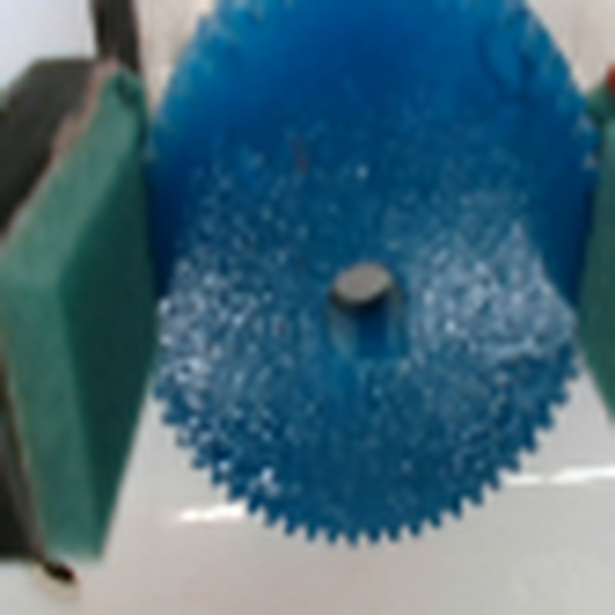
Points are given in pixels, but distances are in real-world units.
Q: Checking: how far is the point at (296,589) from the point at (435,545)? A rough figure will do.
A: Roughly 10 cm.
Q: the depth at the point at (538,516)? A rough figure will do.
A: Roughly 35 cm.
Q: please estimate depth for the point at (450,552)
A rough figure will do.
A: Roughly 35 cm.
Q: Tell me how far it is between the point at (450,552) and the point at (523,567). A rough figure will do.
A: Roughly 6 cm.
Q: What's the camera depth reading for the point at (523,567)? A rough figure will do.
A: Roughly 36 cm.
